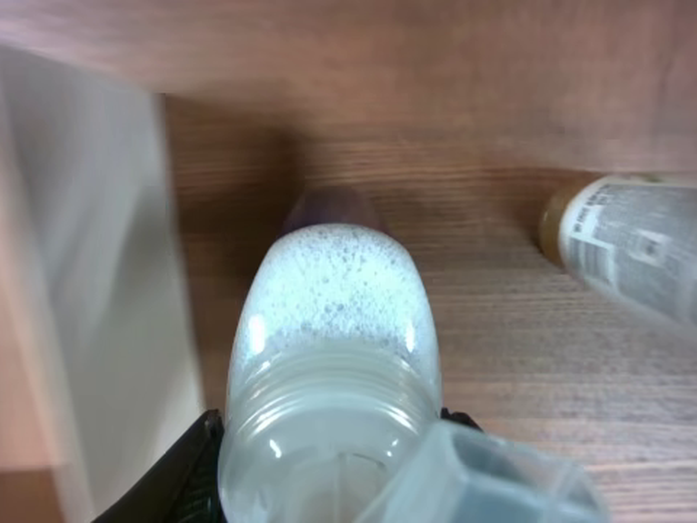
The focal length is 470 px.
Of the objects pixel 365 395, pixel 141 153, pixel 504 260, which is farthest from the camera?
pixel 504 260

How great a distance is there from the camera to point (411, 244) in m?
0.221

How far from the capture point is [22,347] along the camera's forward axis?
0.231 m

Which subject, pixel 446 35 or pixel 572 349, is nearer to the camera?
pixel 446 35

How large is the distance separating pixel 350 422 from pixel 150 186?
0.162 m

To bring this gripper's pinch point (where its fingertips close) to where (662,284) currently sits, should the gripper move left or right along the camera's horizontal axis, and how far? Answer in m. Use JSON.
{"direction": "right", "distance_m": 0.089}

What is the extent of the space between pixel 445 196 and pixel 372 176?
0.035 m

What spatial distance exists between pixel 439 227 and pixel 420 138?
4.1cm

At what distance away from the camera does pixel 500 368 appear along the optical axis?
23.4 centimetres

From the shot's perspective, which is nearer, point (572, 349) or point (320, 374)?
point (320, 374)

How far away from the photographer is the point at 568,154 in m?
0.212

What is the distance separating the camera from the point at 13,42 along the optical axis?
0.666ft

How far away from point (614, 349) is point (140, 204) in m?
0.231

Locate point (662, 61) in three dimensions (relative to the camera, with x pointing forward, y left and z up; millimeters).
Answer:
(203, -137, 87)

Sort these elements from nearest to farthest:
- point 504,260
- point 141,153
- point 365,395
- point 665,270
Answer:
point 365,395 → point 665,270 → point 141,153 → point 504,260

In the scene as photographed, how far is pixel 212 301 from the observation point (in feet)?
0.746

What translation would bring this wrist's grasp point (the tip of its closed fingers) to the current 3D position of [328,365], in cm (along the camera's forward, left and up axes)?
(-0.6, 0.3, 1.5)

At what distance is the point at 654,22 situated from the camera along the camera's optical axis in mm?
200

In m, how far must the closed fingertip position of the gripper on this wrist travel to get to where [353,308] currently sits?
0.025

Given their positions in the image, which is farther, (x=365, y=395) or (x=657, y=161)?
(x=657, y=161)

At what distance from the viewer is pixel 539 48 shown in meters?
0.202

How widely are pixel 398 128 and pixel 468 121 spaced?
31 millimetres

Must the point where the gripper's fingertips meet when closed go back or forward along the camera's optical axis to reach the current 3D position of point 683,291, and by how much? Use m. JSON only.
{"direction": "forward", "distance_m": 0.029}

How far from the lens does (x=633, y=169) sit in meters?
0.213

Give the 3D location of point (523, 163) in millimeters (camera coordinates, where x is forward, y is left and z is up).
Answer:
(213, -79, 44)

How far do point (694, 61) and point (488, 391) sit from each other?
0.175 metres

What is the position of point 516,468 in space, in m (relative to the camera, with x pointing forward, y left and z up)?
(0.068, -0.024, -0.030)
